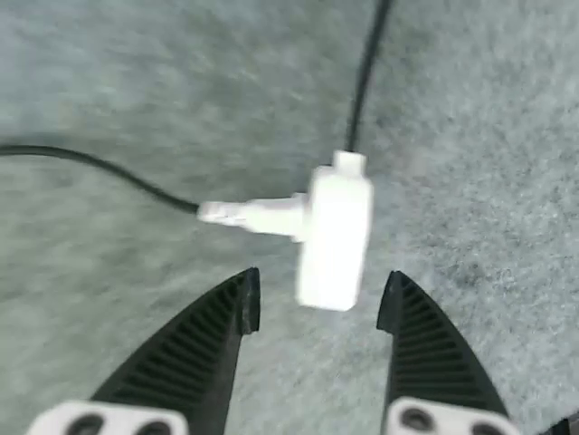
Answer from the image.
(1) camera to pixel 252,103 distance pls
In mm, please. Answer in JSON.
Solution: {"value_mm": 159}
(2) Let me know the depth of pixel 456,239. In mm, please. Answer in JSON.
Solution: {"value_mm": 182}
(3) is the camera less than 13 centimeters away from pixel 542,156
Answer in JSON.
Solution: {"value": false}
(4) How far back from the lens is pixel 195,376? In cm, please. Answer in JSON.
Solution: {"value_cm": 9}
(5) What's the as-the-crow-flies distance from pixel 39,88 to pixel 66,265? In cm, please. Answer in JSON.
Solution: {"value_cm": 7}
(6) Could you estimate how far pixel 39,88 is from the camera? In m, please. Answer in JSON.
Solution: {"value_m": 0.15}
